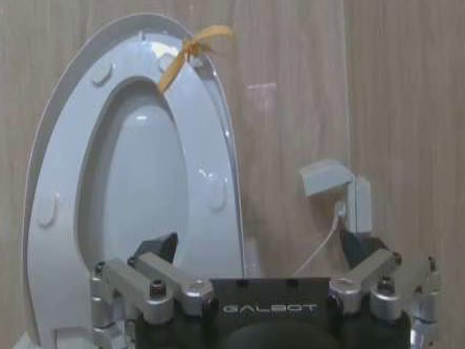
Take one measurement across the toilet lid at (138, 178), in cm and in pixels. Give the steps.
Real span ≈ 37.9 cm
Opposite edges: (26, 188), (236, 171)
Span in pixels = √((236 − 26)² + (188 − 171)²) = 211 px
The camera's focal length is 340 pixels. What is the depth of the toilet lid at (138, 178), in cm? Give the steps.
Distance from the camera = focal length × real span / span in pixels = 340 × 37.9 / 211 = 61.1 cm
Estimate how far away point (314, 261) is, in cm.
96.9
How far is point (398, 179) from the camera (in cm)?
67.1
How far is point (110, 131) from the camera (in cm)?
66.4
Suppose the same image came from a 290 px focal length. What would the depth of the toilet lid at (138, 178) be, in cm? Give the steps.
Distance from the camera = focal length × real span / span in pixels = 290 × 37.9 / 211 = 52.1 cm
